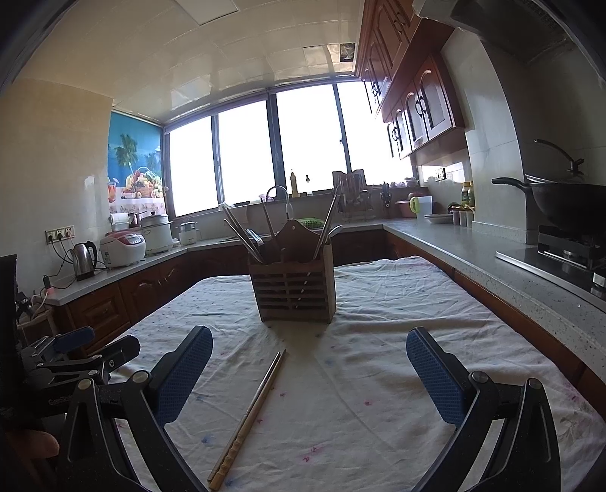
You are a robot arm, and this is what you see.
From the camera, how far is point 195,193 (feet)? 7.4 feet.
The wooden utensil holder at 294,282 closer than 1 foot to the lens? No.
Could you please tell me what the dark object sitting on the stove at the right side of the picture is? It is a dark wok-style pan with a handle.
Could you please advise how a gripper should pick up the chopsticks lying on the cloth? Close the gripper gently across the middle of the chopsticks, with the jaws on either side of their length, and lift them slowly so they don't roll or slip.
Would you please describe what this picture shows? The picture shows a kitchen with wooden cabinets and bright windows, where a cloth-covered table holds a slatted utensil holder and a pair of chopsticks, with black and blue gripper jaws in the foreground.
